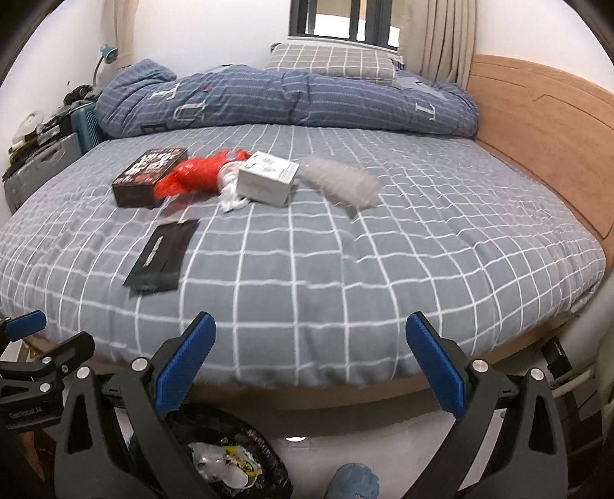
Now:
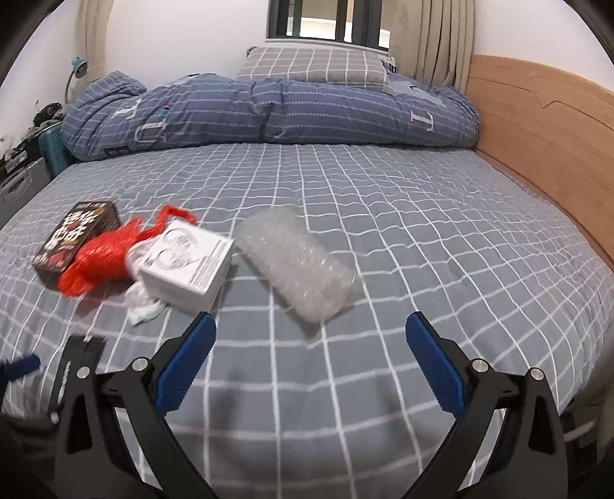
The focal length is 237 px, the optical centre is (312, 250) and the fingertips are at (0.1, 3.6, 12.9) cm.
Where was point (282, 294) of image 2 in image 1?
[332, 194]
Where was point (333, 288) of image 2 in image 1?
[364, 190]
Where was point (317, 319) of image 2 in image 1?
[355, 204]
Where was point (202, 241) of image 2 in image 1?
[280, 162]
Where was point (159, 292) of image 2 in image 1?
[248, 190]
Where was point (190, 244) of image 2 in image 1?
[272, 162]
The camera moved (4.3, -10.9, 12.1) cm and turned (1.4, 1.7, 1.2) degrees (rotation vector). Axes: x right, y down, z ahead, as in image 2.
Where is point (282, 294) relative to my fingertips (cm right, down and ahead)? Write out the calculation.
In image 1: (332, 194)
Lens distortion: small
With the camera's turn undone = (332, 194) rotated by (-1.4, -1.7, -1.2) degrees = (324, 200)
Parallax in y = 200 - 294 = -94 px
Pixels from centre = 200 - 250 = -50 px
Depth = (focal length × move down - pixels from centre × move ahead) / parallax = (237 × (-10.9) - (-50) × 12.1) / (-94) = (-2583.3 - (-605)) / (-94) = -1978.3 / (-94) = 21.0 cm
Right of the camera = (x - centre x) × depth / focal length = (282 - 312) × 21.0 / 237 = -2.7 cm
Down from the camera = (y - centre y) × depth / focal length = (294 - 250) × 21.0 / 237 = 3.9 cm
From the fingertips = (right, down, depth) - fingertips = (-2.7, 3.9, 21.0) - (0.1, 3.6, 12.9) = (-2.8, 0.3, 8.1) cm
If I closed now, would that point be between the fingertips? no
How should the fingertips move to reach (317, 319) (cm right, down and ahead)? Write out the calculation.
In image 1: (355, 204)
Lens distortion: small
With the camera's turn undone = (355, 204) rotated by (-1.4, -1.7, -1.2) degrees = (347, 209)
Parallax in y = 209 - 319 = -110 px
Pixels from centre = 209 - 250 = -41 px
Depth = (focal length × move down - pixels from centre × move ahead) / parallax = (237 × (-10.9) - (-41) × 12.1) / (-110) = (-2583.3 - (-496.1)) / (-110) = -2087.2 / (-110) = 19.0 cm
Right of the camera ≈ 0.4 cm
Down from the camera ≈ 5.7 cm
From the fingertips = (right, down, depth) - fingertips = (0.4, 5.7, 19.0) - (0.1, 3.6, 12.9) = (0.3, 2.1, 6.1) cm
If I closed now, would that point be between the fingertips? no
